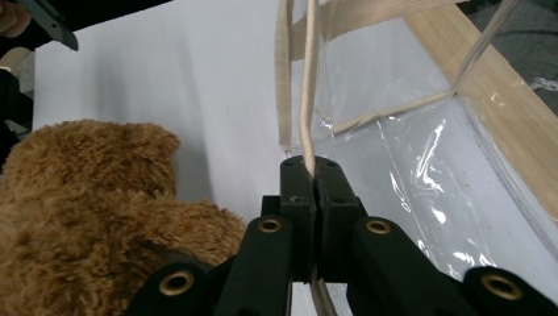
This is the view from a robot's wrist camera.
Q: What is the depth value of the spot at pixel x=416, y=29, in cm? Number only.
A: 36.7
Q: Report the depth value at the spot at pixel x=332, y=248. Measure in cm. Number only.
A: 7.7
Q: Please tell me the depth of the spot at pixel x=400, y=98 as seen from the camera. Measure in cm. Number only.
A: 32.7
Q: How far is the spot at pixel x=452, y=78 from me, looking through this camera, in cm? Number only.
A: 33.0
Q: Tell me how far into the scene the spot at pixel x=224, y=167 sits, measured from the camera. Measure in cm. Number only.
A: 31.9
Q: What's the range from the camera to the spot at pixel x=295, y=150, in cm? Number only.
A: 31.1
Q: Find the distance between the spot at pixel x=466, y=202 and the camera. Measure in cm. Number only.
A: 27.0
